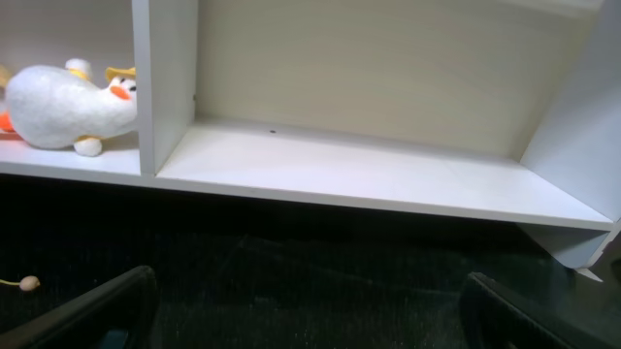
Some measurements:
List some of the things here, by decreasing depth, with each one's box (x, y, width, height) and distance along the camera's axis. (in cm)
- small beige bead: [19, 276, 21, 16]; 27.4 cm
- white duck plush toy: [0, 59, 137, 97]; 27.3 cm

